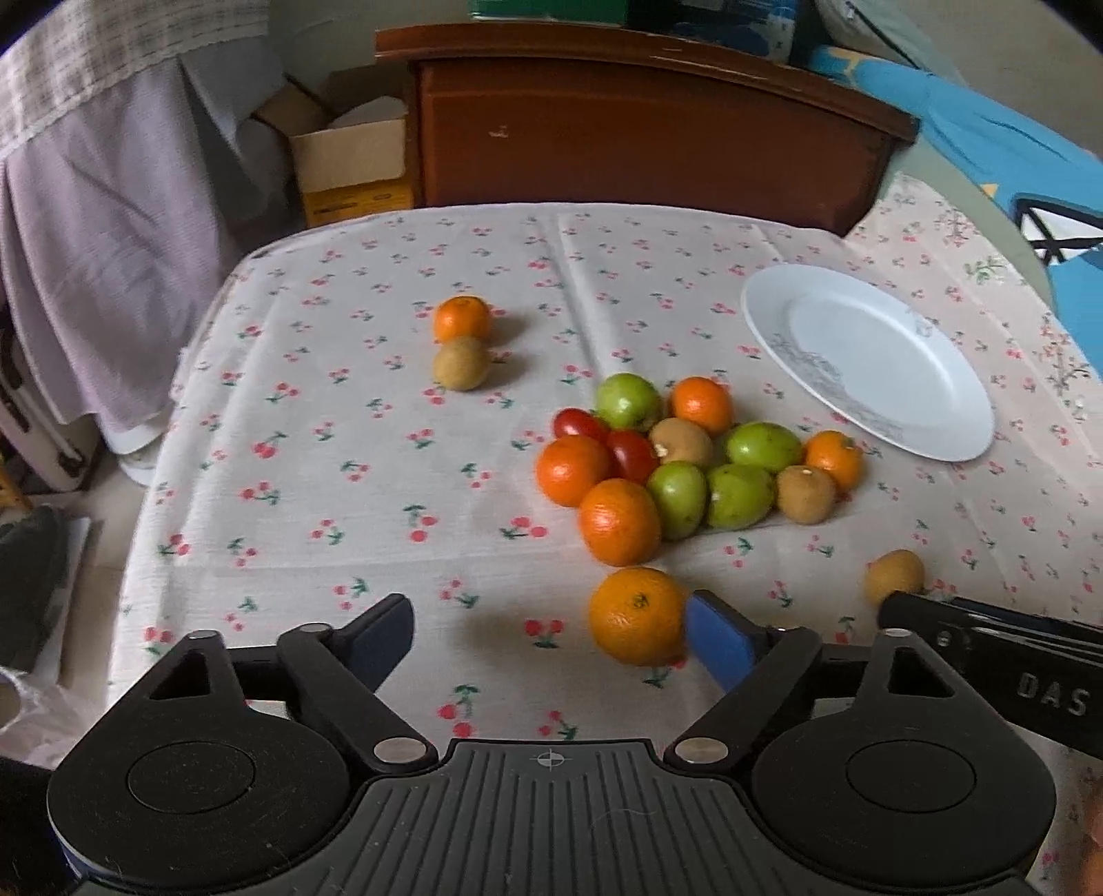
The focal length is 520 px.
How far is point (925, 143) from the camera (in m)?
0.323
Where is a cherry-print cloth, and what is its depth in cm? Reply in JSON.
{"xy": [345, 482], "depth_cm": 21.2}
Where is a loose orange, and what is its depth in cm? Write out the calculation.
Pixel: (638, 615)
Opposite edges: (635, 666), (638, 566)
Size in the image = √((638 − 635)² + (666 − 566)²) = 100 px
Actual size ≈ 3.3 cm
Depth = focal length × actual size / size in the image = 520 × 3.3 / 100 = 17.2 cm
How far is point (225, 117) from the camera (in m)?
0.331
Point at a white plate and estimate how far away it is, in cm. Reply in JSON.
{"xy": [868, 358], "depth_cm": 30.1}
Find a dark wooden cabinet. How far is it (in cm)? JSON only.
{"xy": [620, 131], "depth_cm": 35.6}
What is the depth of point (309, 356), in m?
0.264
